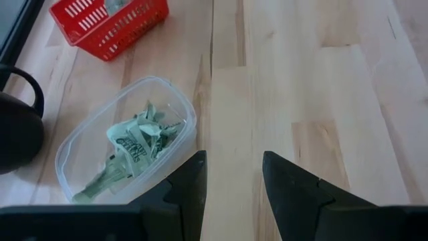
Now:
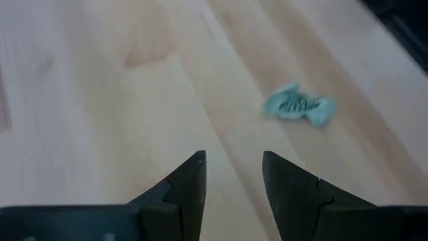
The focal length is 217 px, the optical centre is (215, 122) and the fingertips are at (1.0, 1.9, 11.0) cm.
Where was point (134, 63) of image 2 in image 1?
[326, 44]
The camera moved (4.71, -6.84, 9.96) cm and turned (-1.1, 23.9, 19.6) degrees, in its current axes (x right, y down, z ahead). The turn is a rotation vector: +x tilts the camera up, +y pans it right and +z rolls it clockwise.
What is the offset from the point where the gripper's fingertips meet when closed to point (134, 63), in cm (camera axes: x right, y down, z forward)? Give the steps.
In image 1: (326, 44)
Lens distortion: small
Corrected for the turn = (326, 44) rotated by (1.1, -23.9, -19.6) degrees = (200, 31)
Parallax in x = 200 - 134 = 66 px
Pixels from centre = 200 - 215 = -15 px
Depth = (focal length * move right - pixels from centre * move ahead) / parallax = (217 * 4.71 - (-15) * 9.96) / 66 = (1022.07 - (-149.4)) / 66 = 1171.47 / 66 = 17.7 cm
Right of the camera = (x - centre x) * depth / focal length = (134 - 215) * 17.7 / 217 = -6.6 cm
Down from the camera = (y - centre y) * depth / focal length = (63 - 122) * 17.7 / 217 = -4.8 cm
Offset = (right, down, depth) - fingertips = (-6.6, -4.8, 17.7) - (1.0, 1.9, 11.0) = (-7.6, -6.7, 6.7) cm
Would the fingertips close on that exact spot? no
